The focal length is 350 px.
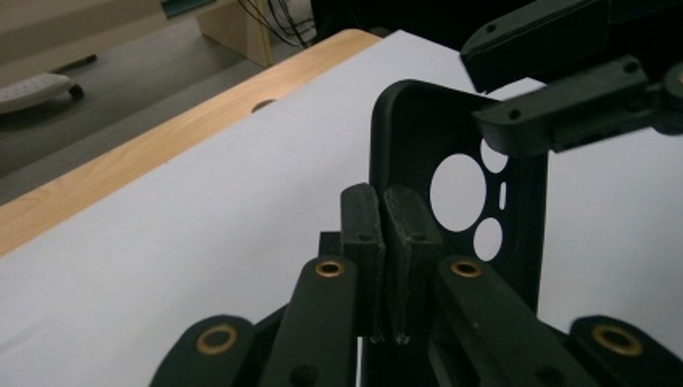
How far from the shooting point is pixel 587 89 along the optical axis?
0.09m

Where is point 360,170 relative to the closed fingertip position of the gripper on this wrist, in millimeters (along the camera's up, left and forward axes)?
(31, -8, 240)

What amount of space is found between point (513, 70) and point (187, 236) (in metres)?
0.28

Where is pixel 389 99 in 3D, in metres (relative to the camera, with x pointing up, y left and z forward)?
(0.025, -0.012, 0.093)

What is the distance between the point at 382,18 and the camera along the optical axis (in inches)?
56.19

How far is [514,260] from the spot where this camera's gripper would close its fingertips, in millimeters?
81

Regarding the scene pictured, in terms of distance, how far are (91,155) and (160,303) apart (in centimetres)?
135.7

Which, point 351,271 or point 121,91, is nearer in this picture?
point 351,271

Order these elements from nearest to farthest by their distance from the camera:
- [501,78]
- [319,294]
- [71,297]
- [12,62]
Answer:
1. [319,294]
2. [501,78]
3. [71,297]
4. [12,62]

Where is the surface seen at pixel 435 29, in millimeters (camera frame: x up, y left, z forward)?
(621, -355, 1324)

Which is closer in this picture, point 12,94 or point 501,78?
point 501,78

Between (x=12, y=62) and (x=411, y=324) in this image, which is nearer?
(x=411, y=324)

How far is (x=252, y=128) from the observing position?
40.4 cm

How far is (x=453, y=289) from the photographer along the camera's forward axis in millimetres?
61

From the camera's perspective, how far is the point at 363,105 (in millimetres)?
425

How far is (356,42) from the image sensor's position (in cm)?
57.2

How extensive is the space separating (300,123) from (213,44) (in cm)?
175.6

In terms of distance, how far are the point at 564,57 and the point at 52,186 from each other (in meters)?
0.47

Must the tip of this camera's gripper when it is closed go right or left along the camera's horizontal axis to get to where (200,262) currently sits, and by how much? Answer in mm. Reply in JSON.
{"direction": "left", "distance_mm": 128}

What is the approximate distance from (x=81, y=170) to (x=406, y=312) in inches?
17.77

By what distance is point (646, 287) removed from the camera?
0.852ft

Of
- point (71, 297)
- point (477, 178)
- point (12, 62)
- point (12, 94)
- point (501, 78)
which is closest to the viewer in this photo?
point (501, 78)

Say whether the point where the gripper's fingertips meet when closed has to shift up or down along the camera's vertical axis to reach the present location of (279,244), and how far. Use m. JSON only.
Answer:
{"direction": "down", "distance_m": 0.036}

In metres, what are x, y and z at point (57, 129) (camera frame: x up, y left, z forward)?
(0.262, 1.180, 1.432)

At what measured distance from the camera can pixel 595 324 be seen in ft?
0.18

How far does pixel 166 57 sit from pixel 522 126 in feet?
6.80

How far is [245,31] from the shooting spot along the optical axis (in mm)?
1646
